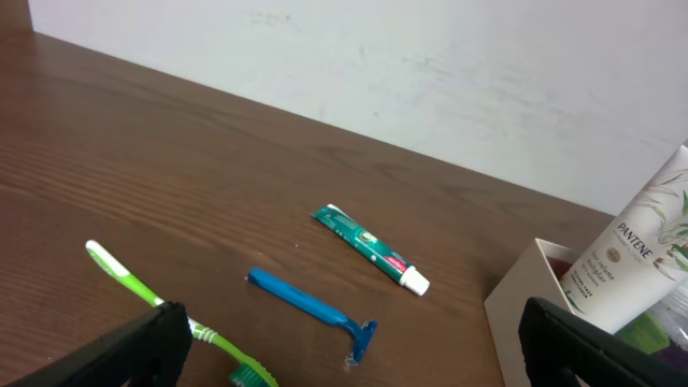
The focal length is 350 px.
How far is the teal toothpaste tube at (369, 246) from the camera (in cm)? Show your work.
Real span ≈ 14.1 cm
Edges: (322, 209), (426, 290)
Span in the image = √((426 − 322)² + (290 − 209)²) = 132 px
Distance = focal length × real span / span in the image = 350 × 14.1 / 132 = 37.4 cm
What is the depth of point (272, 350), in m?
0.250
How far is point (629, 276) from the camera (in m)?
0.232
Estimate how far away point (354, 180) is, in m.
0.482
